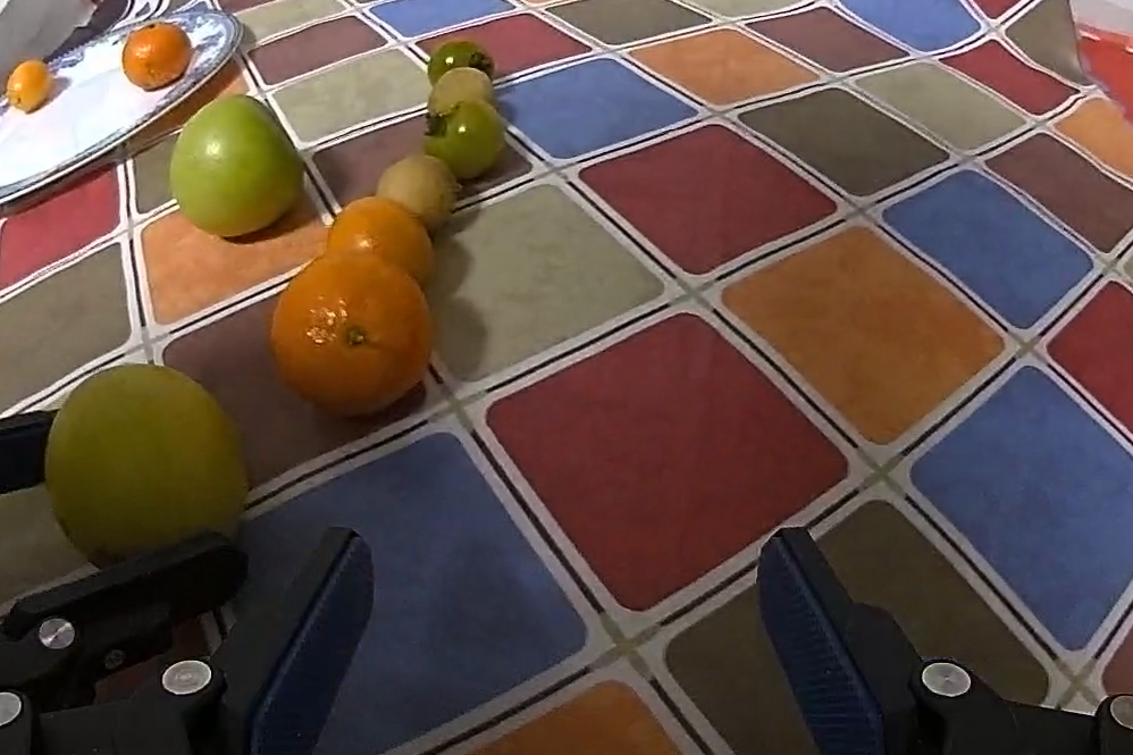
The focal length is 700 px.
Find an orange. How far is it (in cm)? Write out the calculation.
Pixel: (350, 327)
Opposite edges: (311, 401), (394, 264)
Size in the image = √((394 - 311)² + (401 - 264)²) = 160 px
True size ≈ 3.8 cm
Depth = focal length · true size / size in the image = 700 · 3.8 / 160 = 16.6 cm
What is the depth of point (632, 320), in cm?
19.6
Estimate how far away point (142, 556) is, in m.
0.12
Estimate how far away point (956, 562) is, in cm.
14.1
